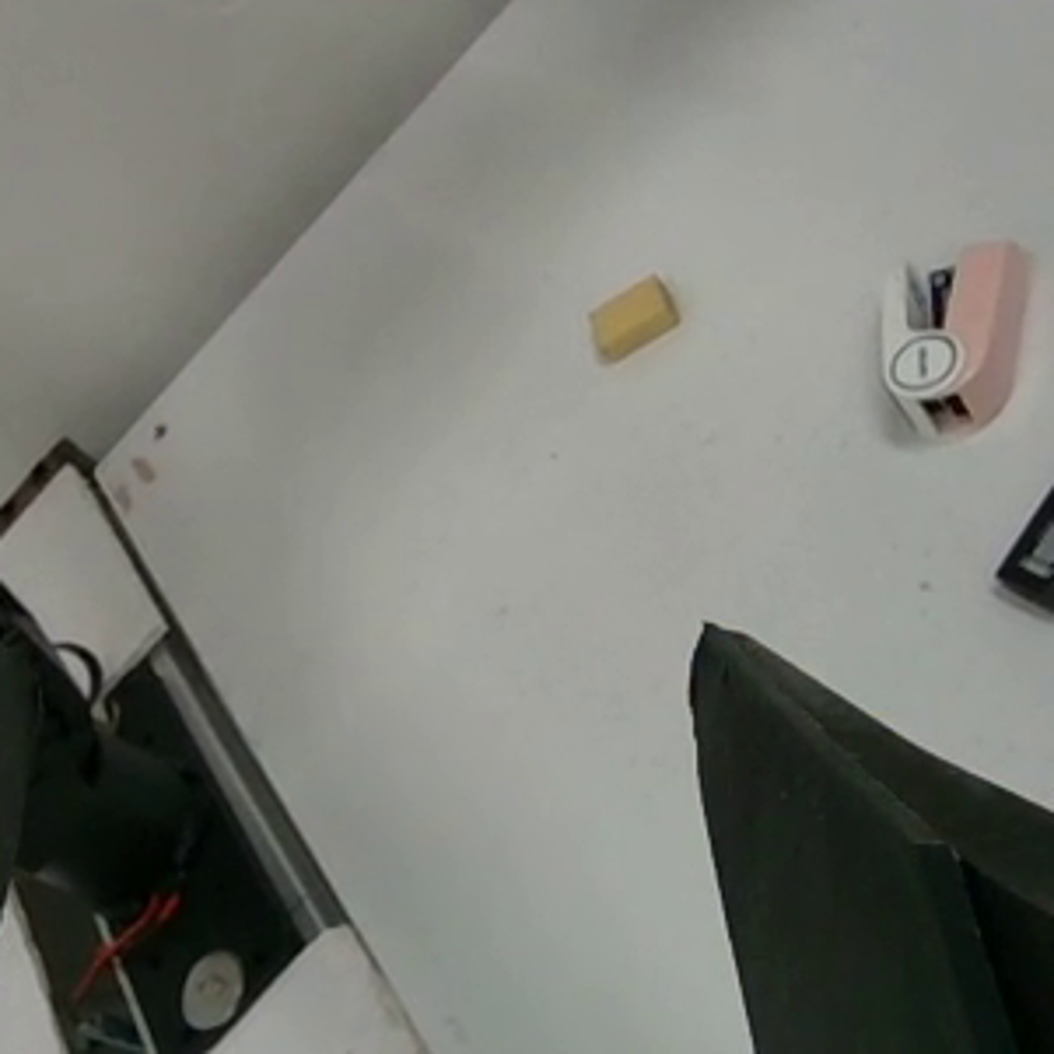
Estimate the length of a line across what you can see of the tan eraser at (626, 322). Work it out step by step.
Physical span ≈ 3.5 cm
Endpoints: (596, 341), (671, 296)
Span in pixels = √((671 − 596)² + (341 − 296)²) = 87 px
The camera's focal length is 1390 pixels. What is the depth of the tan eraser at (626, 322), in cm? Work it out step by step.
Distance from the camera = focal length × physical span / span in pixels = 1390 × 3.5 / 87 = 55.9 cm
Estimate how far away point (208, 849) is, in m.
0.559
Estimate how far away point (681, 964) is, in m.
0.404
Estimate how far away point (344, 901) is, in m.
0.501
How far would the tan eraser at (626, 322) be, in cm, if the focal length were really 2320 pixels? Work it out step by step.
Distance from the camera = focal length × physical span / span in pixels = 2320 × 3.5 / 87 = 93.3 cm
